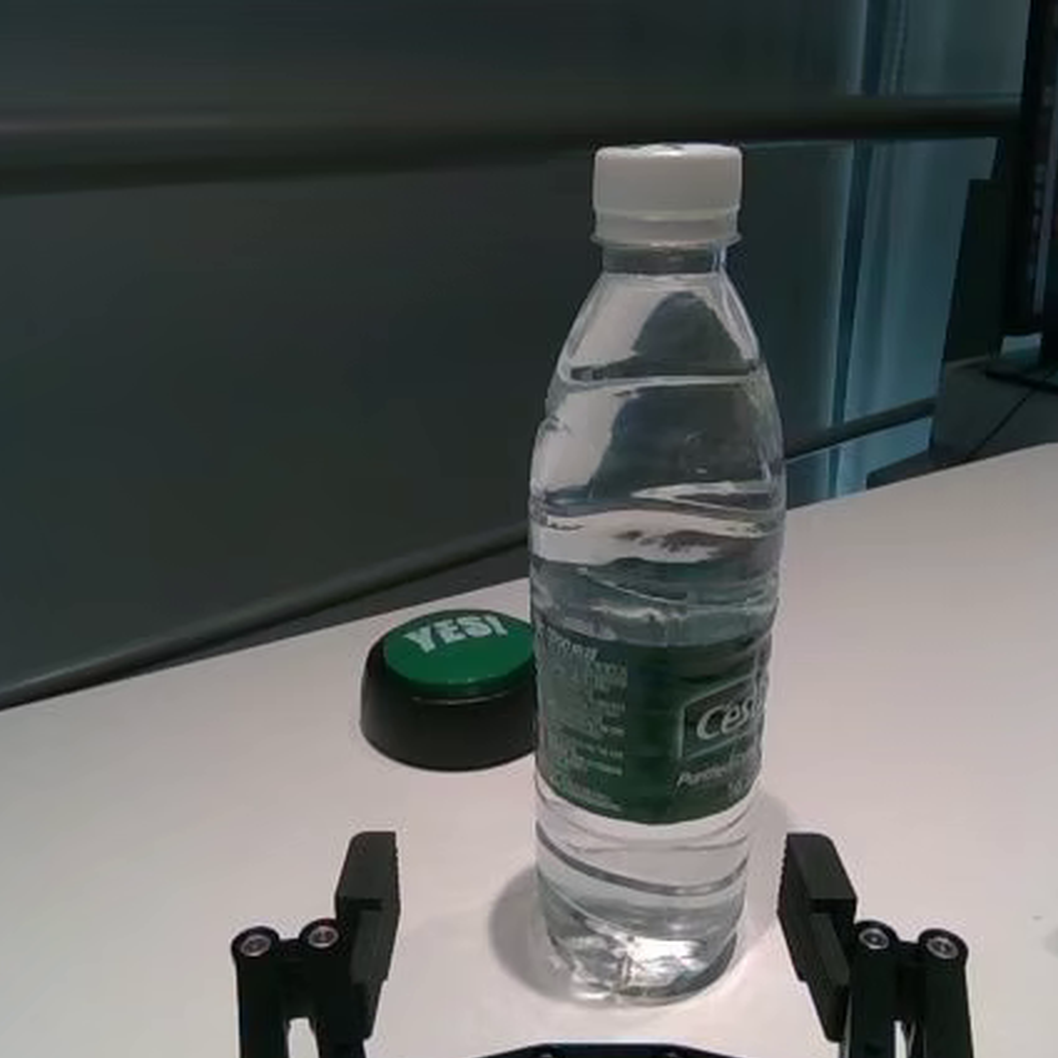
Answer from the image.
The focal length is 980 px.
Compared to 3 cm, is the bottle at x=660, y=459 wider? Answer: Yes
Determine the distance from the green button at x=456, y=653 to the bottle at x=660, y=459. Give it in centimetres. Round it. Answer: 19 cm
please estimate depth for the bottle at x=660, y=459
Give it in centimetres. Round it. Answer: 21 cm
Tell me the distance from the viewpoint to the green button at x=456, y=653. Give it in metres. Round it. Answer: 0.38 m
